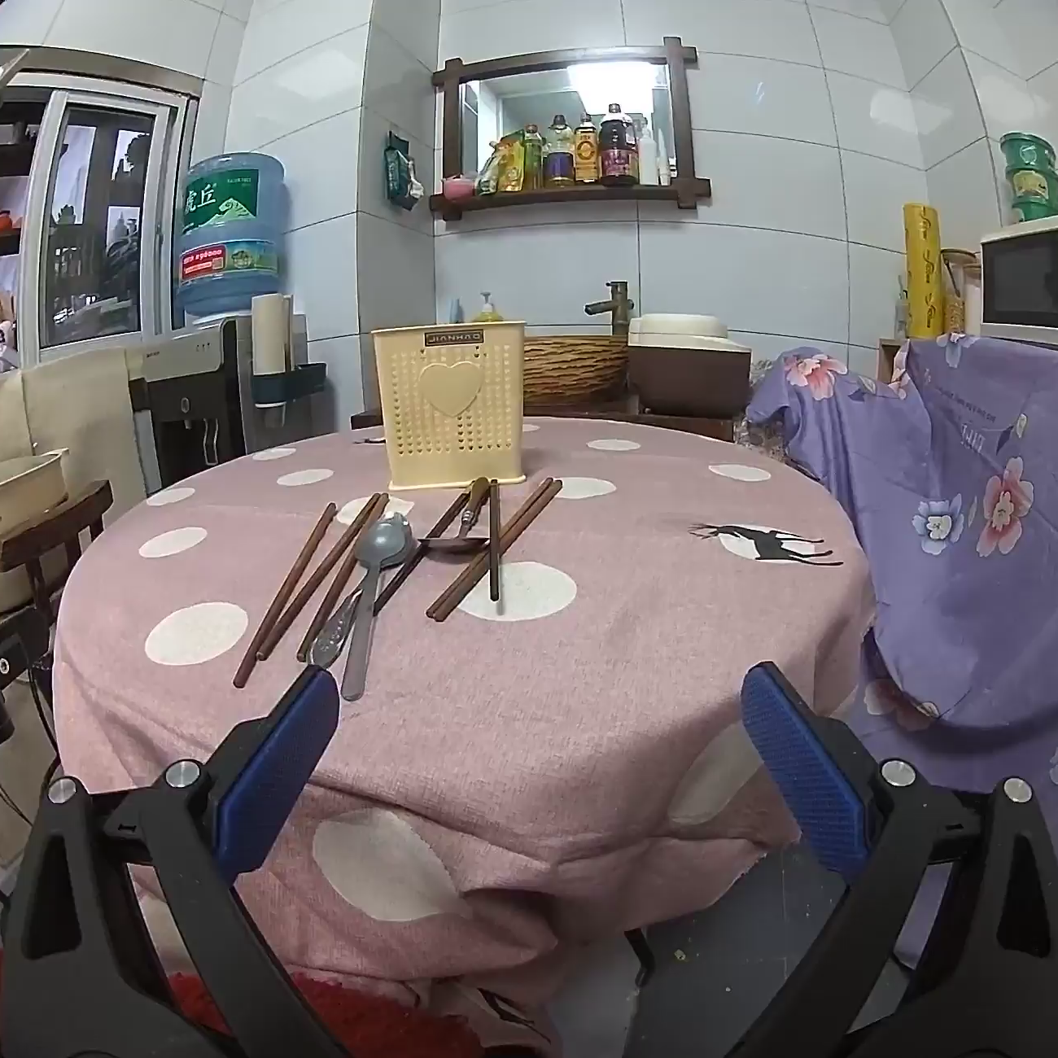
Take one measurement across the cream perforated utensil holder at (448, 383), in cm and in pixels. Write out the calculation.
Real size ≈ 13.1 cm
Edges: (382, 409), (522, 401)
Apparent size = √((522 - 382)² + (409 - 401)²) = 140 px
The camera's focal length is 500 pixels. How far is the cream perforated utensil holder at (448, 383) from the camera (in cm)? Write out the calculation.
Depth = focal length · real size / apparent size = 500 · 13.1 / 140 = 46.8 cm
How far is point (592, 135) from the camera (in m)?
1.015
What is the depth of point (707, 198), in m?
1.080
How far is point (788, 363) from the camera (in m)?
0.834
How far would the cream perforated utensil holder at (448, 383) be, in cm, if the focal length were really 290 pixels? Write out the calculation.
Depth = focal length · real size / apparent size = 290 · 13.1 / 140 = 27.1 cm
